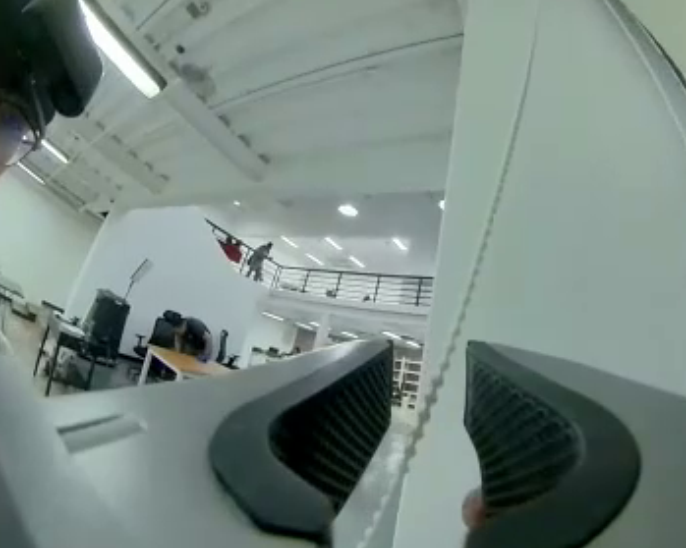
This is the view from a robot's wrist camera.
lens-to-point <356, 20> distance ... 0.9 m
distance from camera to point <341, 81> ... 1.3 m
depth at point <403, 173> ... 1.6 m
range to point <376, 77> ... 1.2 m
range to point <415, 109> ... 1.3 m
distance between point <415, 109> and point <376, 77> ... 0.3 m
